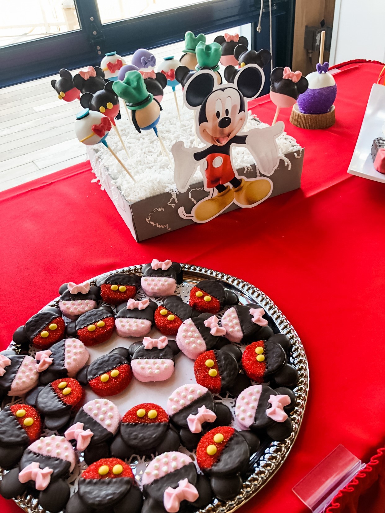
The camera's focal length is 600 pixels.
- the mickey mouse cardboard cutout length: 18.8 cm
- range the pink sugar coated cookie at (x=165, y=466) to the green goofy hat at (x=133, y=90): 43.6 cm
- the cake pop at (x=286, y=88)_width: 4.4 cm
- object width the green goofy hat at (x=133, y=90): 4.4 cm
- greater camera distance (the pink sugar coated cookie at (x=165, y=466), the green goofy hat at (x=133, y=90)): the green goofy hat
